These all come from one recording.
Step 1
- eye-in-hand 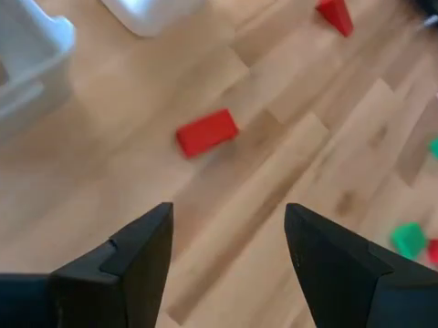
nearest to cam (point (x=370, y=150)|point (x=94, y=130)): Point (x=94, y=130).
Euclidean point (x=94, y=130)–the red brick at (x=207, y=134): 10.8cm.
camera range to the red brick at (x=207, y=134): 29.7cm.
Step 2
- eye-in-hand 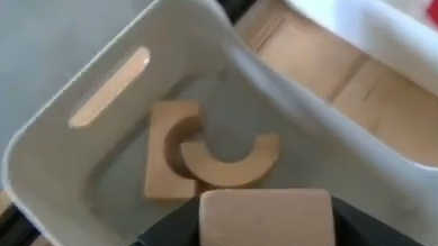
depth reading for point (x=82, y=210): 22.6cm.
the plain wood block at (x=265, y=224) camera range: 8.5cm.
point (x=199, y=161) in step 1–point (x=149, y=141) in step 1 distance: 5.4cm.
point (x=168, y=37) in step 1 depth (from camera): 32.2cm.
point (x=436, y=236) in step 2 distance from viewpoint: 18.0cm.
